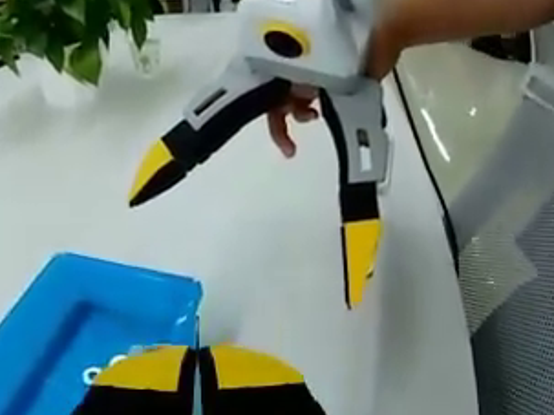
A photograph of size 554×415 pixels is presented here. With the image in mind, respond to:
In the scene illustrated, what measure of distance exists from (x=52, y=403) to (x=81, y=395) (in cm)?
2.2

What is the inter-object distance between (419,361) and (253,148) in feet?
1.16

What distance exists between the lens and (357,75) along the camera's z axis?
212mm

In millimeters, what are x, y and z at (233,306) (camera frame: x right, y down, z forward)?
(-33, 80, 305)

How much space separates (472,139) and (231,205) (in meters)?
2.45

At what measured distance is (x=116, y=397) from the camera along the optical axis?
7.4cm

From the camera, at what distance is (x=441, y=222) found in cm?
40.0

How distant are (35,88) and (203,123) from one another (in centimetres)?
77.4

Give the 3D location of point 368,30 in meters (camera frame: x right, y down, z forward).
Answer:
(0.058, -0.101, 0.207)

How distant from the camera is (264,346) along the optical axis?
0.28 m

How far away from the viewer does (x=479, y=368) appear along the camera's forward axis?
316 mm

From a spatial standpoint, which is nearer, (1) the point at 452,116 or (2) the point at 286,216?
(2) the point at 286,216

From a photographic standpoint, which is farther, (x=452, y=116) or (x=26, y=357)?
(x=452, y=116)

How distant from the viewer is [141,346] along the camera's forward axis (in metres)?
0.26

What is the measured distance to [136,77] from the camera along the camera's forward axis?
0.79m

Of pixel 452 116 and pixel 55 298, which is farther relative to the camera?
pixel 452 116

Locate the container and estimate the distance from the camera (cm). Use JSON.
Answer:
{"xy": [68, 344], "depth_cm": 25.2}

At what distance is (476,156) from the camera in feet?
7.21
